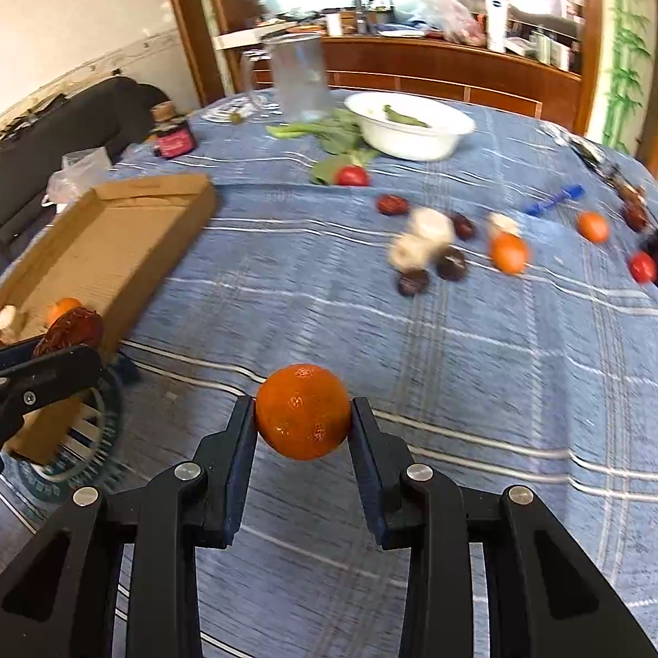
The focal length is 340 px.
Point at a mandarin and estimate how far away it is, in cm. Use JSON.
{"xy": [304, 412], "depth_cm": 10.3}
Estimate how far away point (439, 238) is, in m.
0.237
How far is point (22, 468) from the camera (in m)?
0.183
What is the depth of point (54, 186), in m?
0.680
